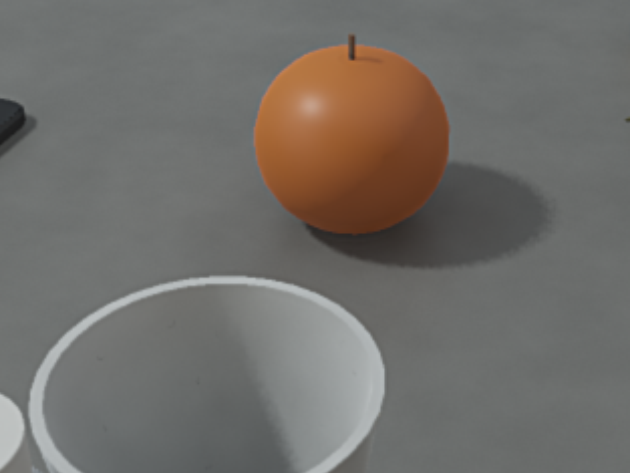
Input: i need the depth for the cup located at (214, 431)
A: 53.6 cm B: 37.8 cm
Output: B
Input: Report the depth value at the spot at pixel (469, 153).
A: 110.9 cm B: 14.0 cm C: 27.9 cm D: 55.6 cm
Output: D
Input: Can you tell how far the spot at pixel (11, 449) is from the camera?
A: 26.0 cm B: 117.8 cm C: 12.2 cm D: 55.3 cm
Output: A
